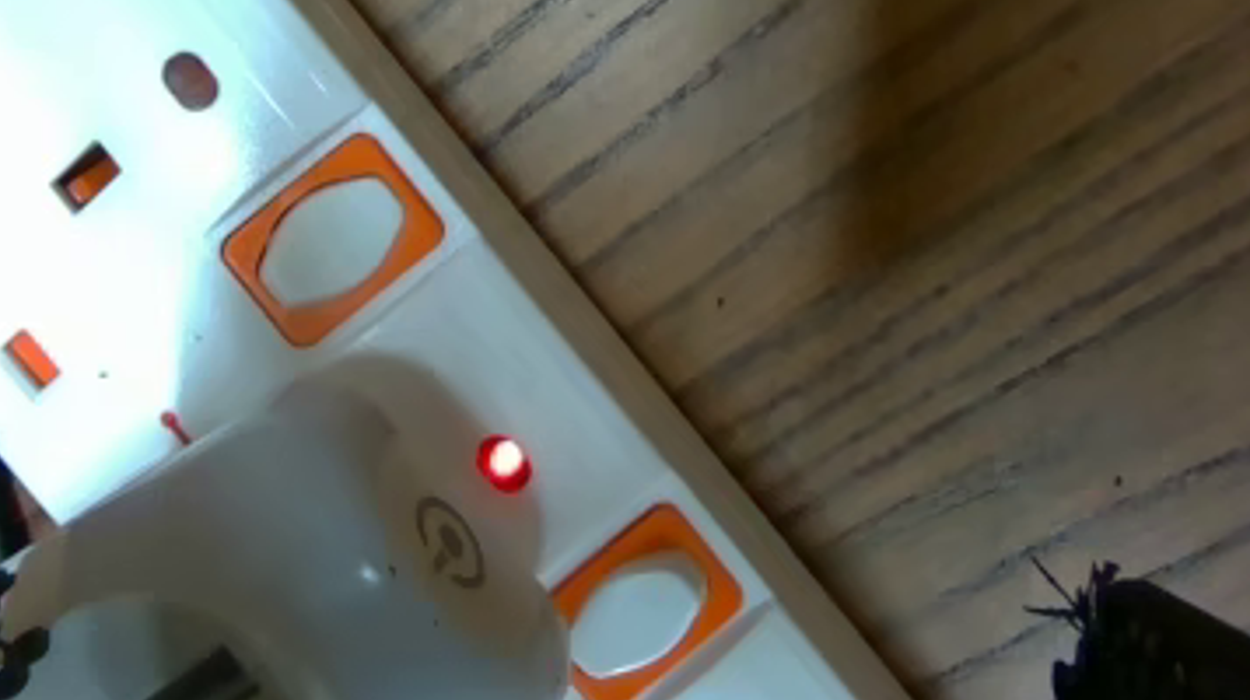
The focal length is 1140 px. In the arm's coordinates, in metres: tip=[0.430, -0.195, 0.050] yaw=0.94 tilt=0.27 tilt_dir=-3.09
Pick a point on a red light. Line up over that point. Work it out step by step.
Red light: pixel (502, 463)
Going straight down, the gripper lands at: (588, 463)
Offset right in the image ~ -0.009 m
Offset up in the image ~ -0.001 m
Image right, in the arm's axes = (cos(yaw), sin(yaw)) = (cos(0.94), sin(0.94)) = (0.590, 0.808)
Image up, in the arm's axes = (-sin(yaw), cos(yaw)) = (-0.808, 0.590)
Move = offset right * image right + offset up * image up = -0.009 * (0.590, 0.808) + (-0.001) * (-0.808, 0.590) = (-0.005, -0.008) m
Goal = tip + move = (0.430, -0.195) + (-0.005, -0.008) = (0.425, -0.203) m
Length of the move = sqrt((-0.005)**2 + (-0.008)**2) = 0.009 m
Lined up to begin with (within 0.02 m)? 0.009 < 0.02, so yes
